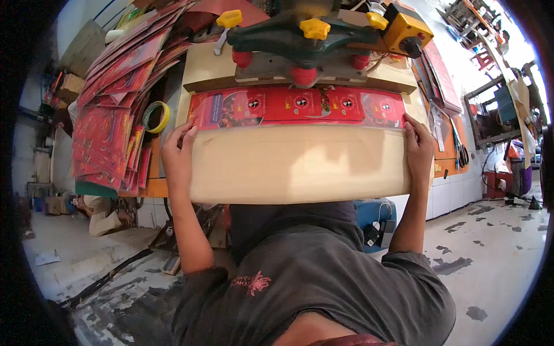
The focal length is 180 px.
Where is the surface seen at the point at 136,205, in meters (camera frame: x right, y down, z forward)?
(-1.367, 0.348, 1.199)

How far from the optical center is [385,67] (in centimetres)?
38.1

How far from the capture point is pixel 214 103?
1.233ft

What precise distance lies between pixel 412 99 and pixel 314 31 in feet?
1.296

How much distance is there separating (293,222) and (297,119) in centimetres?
28.6

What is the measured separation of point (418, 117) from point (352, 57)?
278 mm

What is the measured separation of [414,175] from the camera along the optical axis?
33.0cm

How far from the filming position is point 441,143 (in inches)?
14.26

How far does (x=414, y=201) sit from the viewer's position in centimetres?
34.0

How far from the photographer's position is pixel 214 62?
0.378 meters

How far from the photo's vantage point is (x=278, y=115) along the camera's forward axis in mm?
366

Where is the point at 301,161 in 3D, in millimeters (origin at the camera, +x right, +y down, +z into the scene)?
(37, -15, 362)

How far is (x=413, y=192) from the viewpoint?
1.120ft

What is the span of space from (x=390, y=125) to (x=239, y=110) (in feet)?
1.170

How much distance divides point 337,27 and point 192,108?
1.188 feet

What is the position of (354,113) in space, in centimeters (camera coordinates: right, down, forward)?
(15.9, -12.5, 36.7)

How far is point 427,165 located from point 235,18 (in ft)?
1.523

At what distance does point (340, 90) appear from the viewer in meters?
0.377
